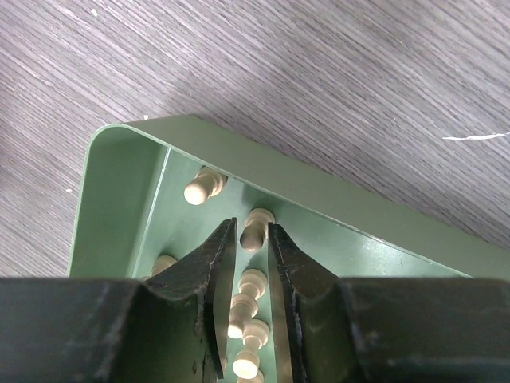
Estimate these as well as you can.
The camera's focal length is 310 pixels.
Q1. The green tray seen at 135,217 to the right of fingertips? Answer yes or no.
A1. no

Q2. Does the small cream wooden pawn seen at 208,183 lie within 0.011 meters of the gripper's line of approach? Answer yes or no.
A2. no

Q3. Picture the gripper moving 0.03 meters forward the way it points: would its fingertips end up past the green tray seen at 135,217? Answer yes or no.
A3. yes

